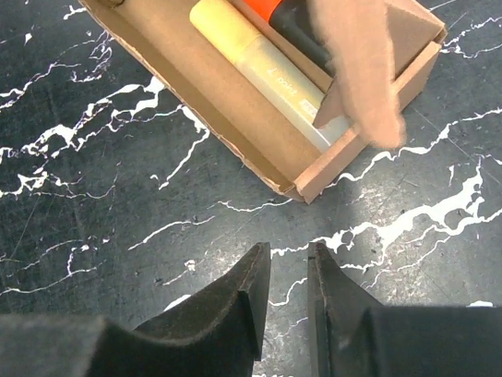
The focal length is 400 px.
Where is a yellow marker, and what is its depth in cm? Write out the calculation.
Pixel: (232, 33)
Endpoints: (254, 85), (283, 54)
Apparent size = sqrt((283 - 254)^2 + (85 - 54)^2) = 42 px
Actual size ≈ 2.3 cm
Depth = focal length * actual size / apparent size = 400 * 2.3 / 42 = 21.9 cm
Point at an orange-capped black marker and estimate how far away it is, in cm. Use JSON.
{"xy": [293, 26], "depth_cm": 21.6}
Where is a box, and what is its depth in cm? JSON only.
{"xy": [138, 6], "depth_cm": 24.6}
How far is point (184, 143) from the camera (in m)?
0.236
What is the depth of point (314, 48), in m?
0.215
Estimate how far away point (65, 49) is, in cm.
25.5
